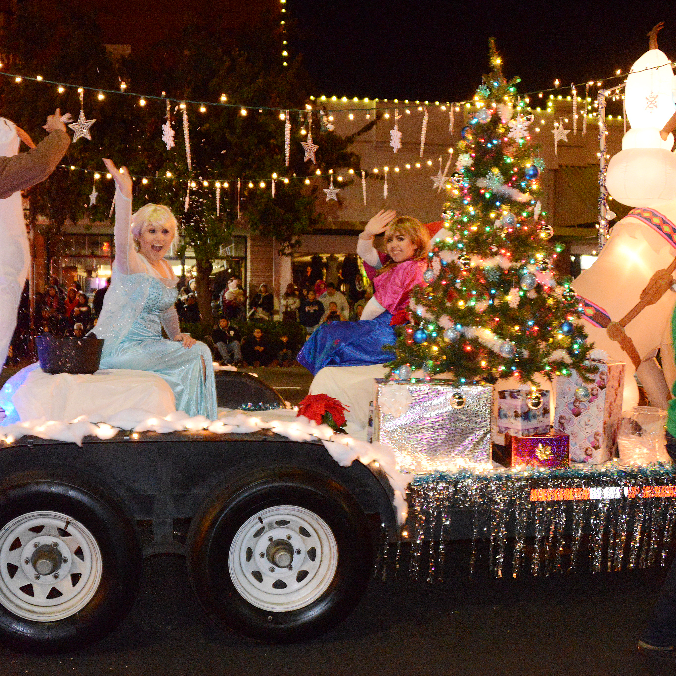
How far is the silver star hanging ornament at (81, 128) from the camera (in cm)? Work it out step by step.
Edges: (82, 110), (73, 143)
Real size ≈ 30.7 cm
Size in the image = √((82 - 73)² + (143 - 110)²) = 34 px
Focal length ≈ 830 px
Depth = focal length · real size / size in the image = 830 · 30.7 / 34 = 749.4 cm
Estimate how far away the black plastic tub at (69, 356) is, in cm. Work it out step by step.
Edges: (37, 353), (100, 357)
Real size ≈ 35.2 cm
Size in the image = √((100 - 37)² + (357 - 353)²) = 63 px
Depth = focal length · real size / size in the image = 830 · 35.2 / 63 = 463.7 cm
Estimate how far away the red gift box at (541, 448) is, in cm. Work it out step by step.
Edges: (506, 445), (569, 445)
Real size ≈ 31.3 cm
Size in the image = 569 - 506 = 63 px
Depth = focal length · real size / size in the image = 830 · 31.3 / 63 = 412.4 cm
